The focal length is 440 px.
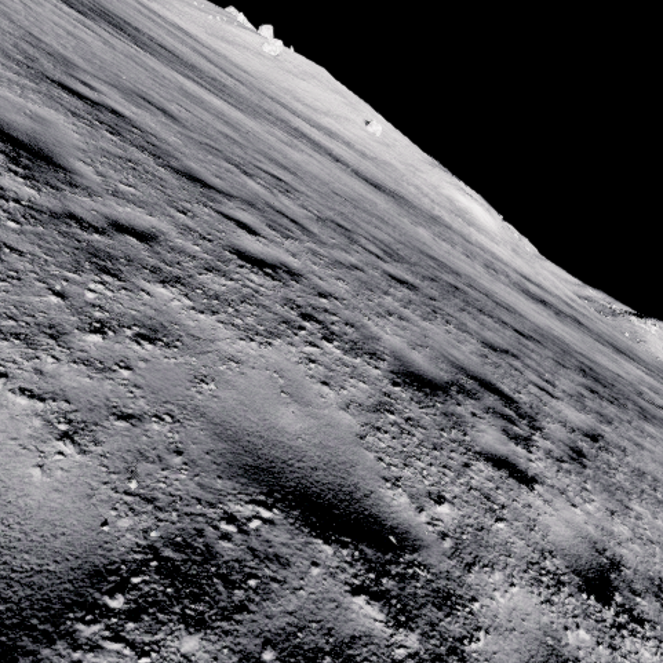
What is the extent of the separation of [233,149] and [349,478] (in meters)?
9.15

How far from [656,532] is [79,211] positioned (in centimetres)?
662

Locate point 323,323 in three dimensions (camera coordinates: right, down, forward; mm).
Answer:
(-73, -96, 4437)

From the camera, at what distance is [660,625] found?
10.9 feet

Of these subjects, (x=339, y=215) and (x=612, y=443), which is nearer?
(x=612, y=443)

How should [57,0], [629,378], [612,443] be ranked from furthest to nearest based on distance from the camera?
[629,378] → [57,0] → [612,443]

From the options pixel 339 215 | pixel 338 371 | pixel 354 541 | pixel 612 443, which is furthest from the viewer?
pixel 339 215

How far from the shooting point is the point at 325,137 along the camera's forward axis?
155 feet

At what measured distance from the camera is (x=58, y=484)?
168cm

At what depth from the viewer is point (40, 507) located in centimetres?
159

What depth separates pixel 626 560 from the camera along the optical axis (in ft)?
12.8

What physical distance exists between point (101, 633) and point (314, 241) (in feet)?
20.2

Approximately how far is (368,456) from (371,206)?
15.5 metres

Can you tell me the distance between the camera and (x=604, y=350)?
24.6 meters

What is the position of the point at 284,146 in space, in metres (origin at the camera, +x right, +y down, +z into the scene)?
(-1.82, -7.34, 17.13)

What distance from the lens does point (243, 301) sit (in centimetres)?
382

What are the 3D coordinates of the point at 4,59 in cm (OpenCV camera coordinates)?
(-419, -351, 565)

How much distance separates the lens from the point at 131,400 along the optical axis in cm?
222

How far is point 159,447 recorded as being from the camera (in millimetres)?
2082

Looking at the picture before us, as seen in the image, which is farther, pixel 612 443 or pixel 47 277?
pixel 612 443

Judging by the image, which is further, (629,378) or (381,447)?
(629,378)

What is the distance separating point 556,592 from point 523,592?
1.24ft

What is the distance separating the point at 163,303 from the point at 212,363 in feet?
2.01
